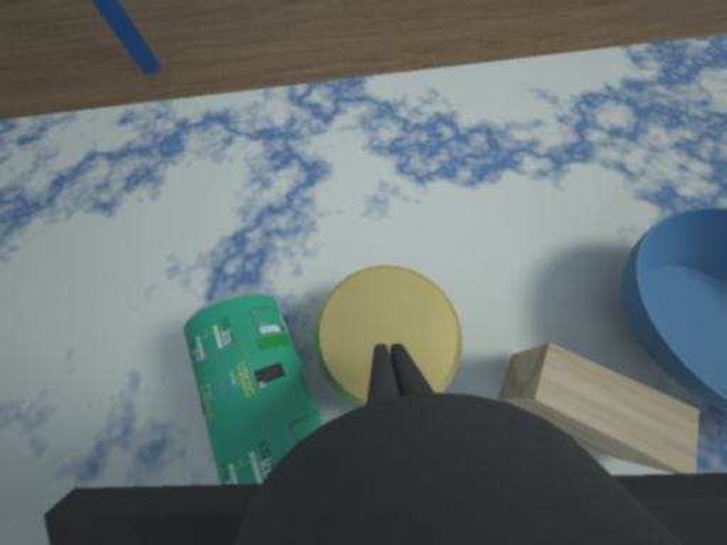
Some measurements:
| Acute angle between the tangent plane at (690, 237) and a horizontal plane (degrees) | 56 |
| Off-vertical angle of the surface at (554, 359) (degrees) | 89 |
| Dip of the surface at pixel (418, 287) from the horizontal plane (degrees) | 1 |
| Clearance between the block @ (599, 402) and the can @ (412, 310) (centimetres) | 3.4 |
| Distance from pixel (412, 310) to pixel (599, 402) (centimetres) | 9.7 |
